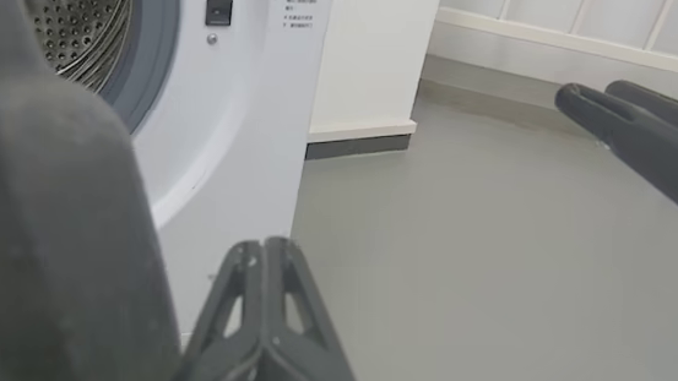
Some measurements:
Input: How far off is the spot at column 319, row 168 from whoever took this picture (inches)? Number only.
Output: 52.1
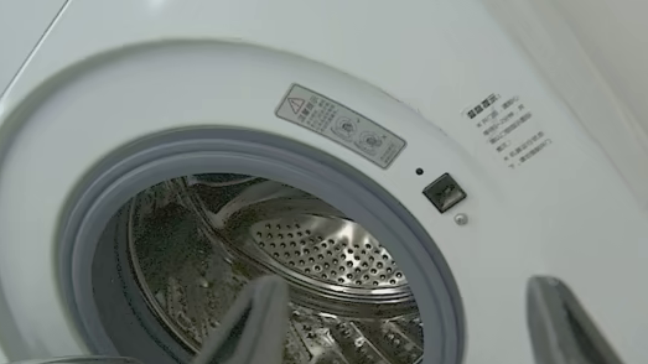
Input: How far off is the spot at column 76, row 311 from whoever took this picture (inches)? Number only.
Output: 22.2
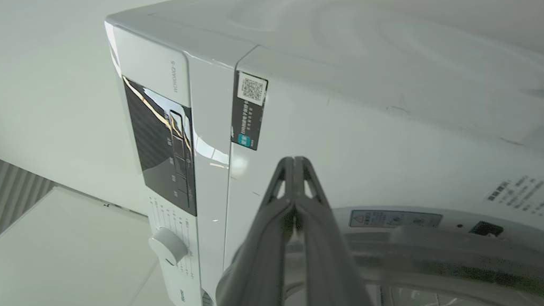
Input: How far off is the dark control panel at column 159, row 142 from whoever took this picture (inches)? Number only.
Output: 11.2
